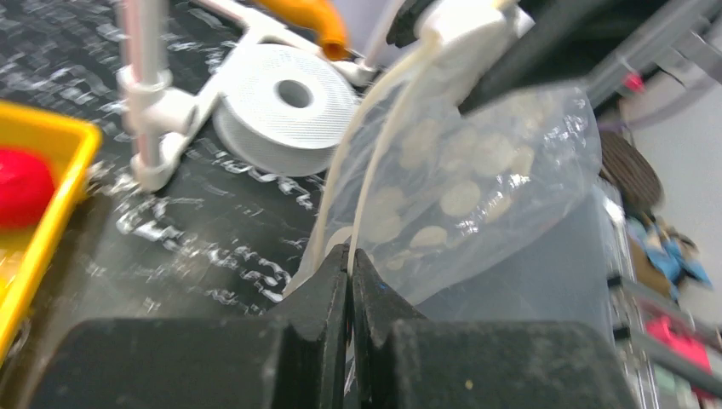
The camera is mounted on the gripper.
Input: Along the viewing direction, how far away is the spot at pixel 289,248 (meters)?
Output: It's 0.472 meters away.
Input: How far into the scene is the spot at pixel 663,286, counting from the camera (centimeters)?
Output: Approximately 82.0 centimeters.
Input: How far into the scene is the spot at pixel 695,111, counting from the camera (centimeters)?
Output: Close to 139.6 centimeters.
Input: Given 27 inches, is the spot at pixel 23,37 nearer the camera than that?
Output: Yes.
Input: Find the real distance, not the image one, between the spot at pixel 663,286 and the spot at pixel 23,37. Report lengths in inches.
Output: Best guess: 48.9 inches.
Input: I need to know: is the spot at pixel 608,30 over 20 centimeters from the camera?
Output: No.
